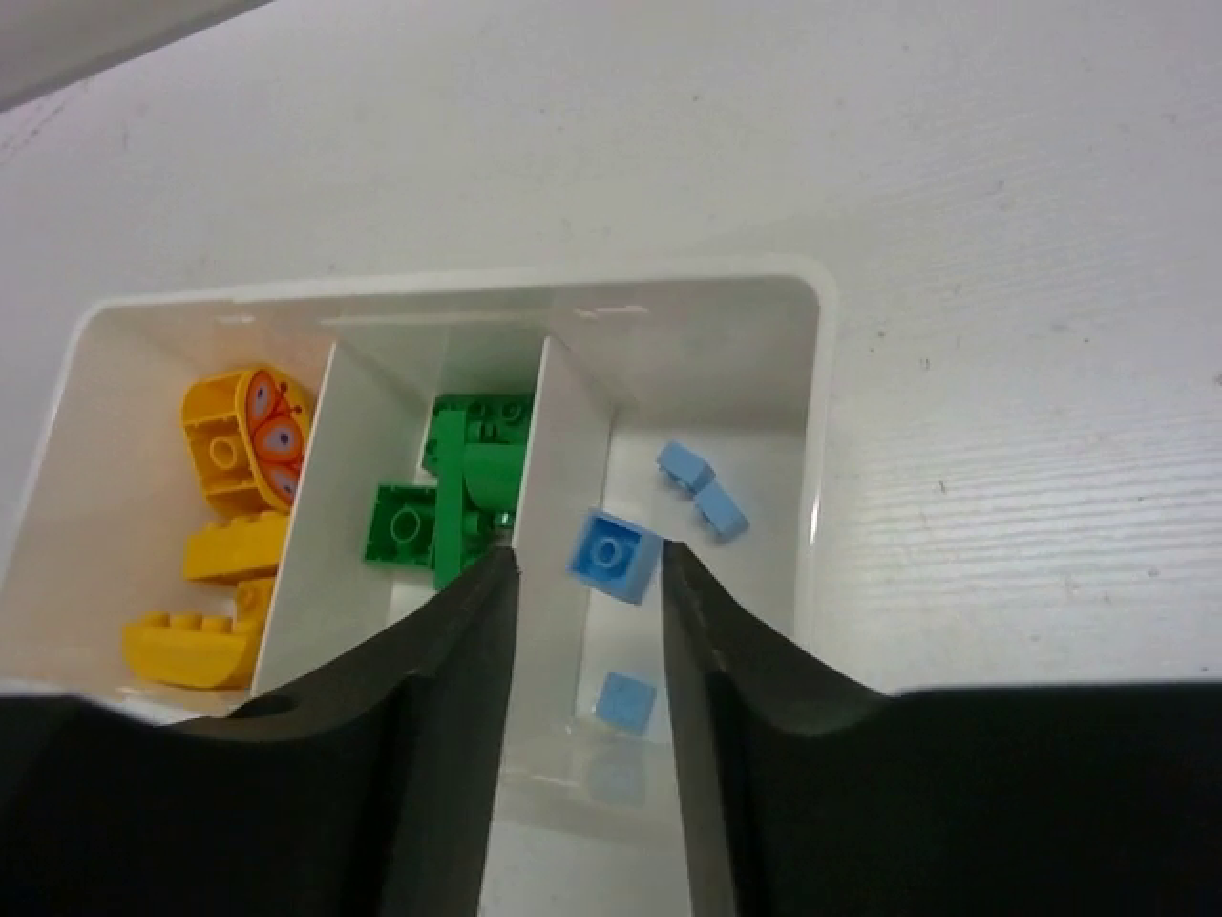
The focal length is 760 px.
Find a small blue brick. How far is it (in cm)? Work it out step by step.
Location: (617, 553)
Endpoints: (602, 590), (629, 523)
Apparent size = sqrt((629 - 602)**2 + (590 - 523)**2) = 72 px
Physical size ~ 2.0 cm
Distance from the camera = focal length * physical size / apparent size = 760 * 2.0 / 72 = 21.1 cm
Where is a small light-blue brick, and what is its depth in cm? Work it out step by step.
Location: (680, 463)
Endpoints: (663, 450), (707, 484)
Apparent size = sqrt((707 - 663)**2 + (484 - 450)**2) = 56 px
Physical size ~ 1.9 cm
Distance from the camera = focal length * physical size / apparent size = 760 * 1.9 / 56 = 25.8 cm
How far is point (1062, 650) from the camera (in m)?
0.226
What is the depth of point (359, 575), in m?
0.286
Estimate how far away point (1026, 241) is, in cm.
26.2
